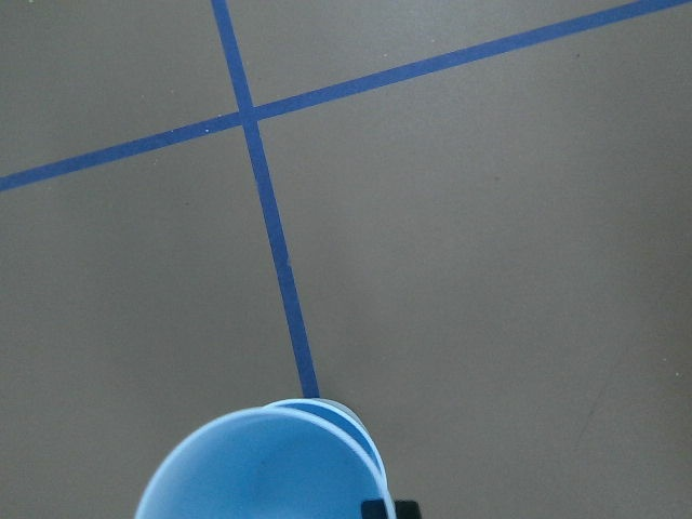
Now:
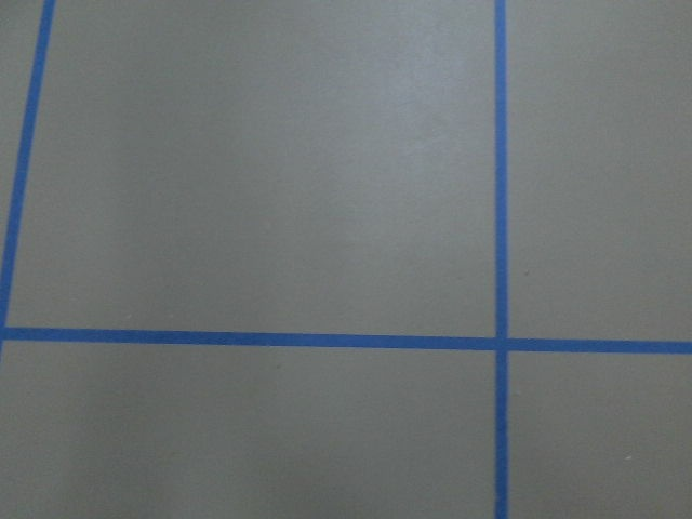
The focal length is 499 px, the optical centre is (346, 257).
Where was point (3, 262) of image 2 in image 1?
[230, 43]
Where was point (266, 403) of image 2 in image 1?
[585, 98]
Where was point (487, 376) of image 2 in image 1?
out of view
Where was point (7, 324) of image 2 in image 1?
[259, 105]
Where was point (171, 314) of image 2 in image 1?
[437, 38]
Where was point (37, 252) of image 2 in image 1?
[262, 22]
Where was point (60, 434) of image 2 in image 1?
[363, 198]
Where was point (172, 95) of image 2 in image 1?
out of view
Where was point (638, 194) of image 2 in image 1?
out of view
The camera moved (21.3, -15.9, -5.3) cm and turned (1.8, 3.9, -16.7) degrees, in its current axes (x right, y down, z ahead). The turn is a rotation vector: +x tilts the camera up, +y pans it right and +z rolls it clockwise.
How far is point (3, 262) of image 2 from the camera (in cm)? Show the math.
Match in image 1: (230, 43)
Lens distortion: small
Without the rotation = (230, 43) rotated by (-1.8, -3.9, 16.7) degrees = (261, 29)
Shift in x = 261 - 3 = 258 px
Pixels from centre = 261 - 346 = -85 px
Depth = (focal length · move right - pixels from centre · move ahead) / shift = (499 · 21.3 - (-85) · (-5.3)) / 258 = (10628.7 - 450.5) / 258 = 10178.2 / 258 = 39.5 cm
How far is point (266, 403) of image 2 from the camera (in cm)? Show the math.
Match in image 1: (585, 98)
Lens distortion: small
Without the rotation = (585, 98) rotated by (-1.8, -3.9, 16.7) degrees = (575, 187)
Shift in x = 575 - 266 = 309 px
Pixels from centre = 575 - 346 = 229 px
Depth = (focal length · move right - pixels from centre · move ahead) / shift = (499 · 21.3 - 229 · (-5.3)) / 309 = (10628.7 - (-1213.7)) / 309 = 11842.4 / 309 = 38.3 cm
